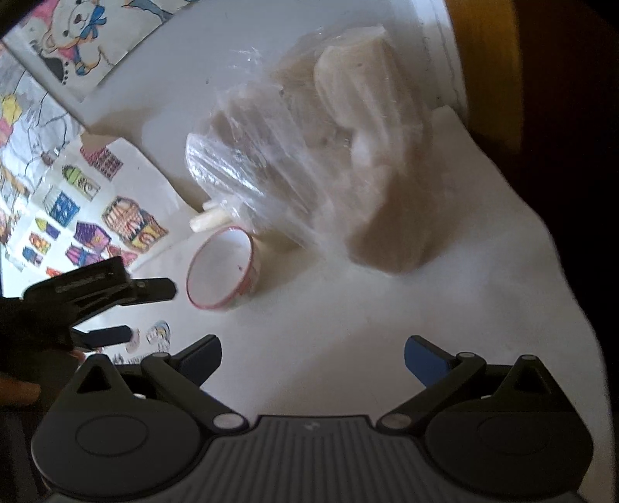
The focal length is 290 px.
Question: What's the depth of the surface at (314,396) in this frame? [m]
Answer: About 0.208 m.

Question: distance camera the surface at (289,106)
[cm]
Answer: That's 16.7 cm.

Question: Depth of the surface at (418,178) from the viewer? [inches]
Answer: Close to 7.0 in.

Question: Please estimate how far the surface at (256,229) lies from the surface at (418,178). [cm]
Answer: Roughly 15.7 cm in a straight line.

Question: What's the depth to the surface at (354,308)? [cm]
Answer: 22.9 cm.

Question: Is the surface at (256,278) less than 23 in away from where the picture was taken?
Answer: Yes.

